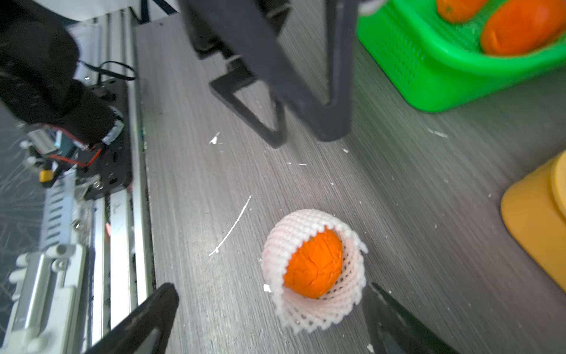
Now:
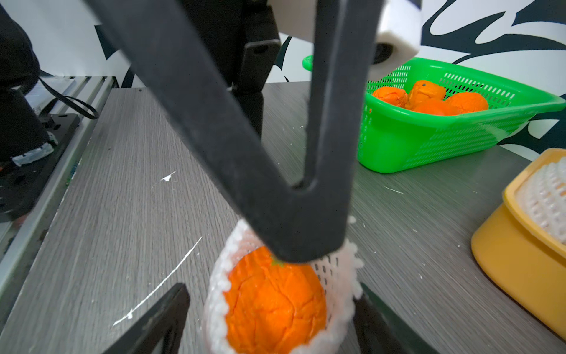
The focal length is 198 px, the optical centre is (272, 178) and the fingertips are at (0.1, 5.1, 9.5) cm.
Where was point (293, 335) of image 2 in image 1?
[317, 283]
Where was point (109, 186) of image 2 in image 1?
[173, 153]
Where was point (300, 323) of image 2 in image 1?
[322, 277]
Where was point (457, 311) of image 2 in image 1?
[460, 255]
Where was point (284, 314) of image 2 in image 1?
[311, 272]
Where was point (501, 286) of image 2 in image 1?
[515, 238]
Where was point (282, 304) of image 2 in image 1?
[310, 267]
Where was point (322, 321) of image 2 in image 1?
[337, 274]
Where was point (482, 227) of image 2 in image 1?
[520, 182]
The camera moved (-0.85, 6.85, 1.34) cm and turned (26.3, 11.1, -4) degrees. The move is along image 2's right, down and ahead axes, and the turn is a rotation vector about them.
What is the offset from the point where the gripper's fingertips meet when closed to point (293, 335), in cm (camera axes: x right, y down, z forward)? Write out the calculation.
In image 1: (317, 283)
Lens distortion: small
With the camera's turn undone = (317, 283) rotated by (-26.3, -11.1, 4) degrees = (275, 449)
Shift in y = 449 − 335 = 114 px
Pixels from centre = 449 − 178 = 271 px
Depth = (focal length × move down − pixels from centre × move ahead) / shift = (198 × 6.85 − 271 × 1.34) / 114 = (1356.3 − 363.14) / 114 = 993.16 / 114 = 8.7 cm
Right of the camera ≈ 0.9 cm
Down from the camera ≈ 6.5 cm
From the fingertips = (right, down, depth) − fingertips = (0.9, 6.5, 8.7) − (0.1, 5.1, 9.5) = (0.8, 1.4, -0.8) cm
Between the fingers? yes
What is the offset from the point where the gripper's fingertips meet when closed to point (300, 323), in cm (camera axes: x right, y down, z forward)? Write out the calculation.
In image 1: (322, 277)
Lens distortion: small
With the camera's turn undone = (322, 277) rotated by (-26.3, -11.1, 4) degrees = (282, 436)
Shift in y = 436 − 323 = 113 px
Pixels from centre = 436 − 178 = 258 px
Depth = (focal length × move down − pixels from centre × move ahead) / shift = (198 × 6.85 − 258 × 1.34) / 113 = (1356.3 − 345.72) / 113 = 1010.58 / 113 = 8.9 cm
Right of the camera ≈ 1.3 cm
Down from the camera ≈ 6.1 cm
From the fingertips = (right, down, depth) − fingertips = (1.3, 6.1, 8.9) − (0.1, 5.1, 9.5) = (1.2, 1.0, -0.6) cm
Between the fingers? yes
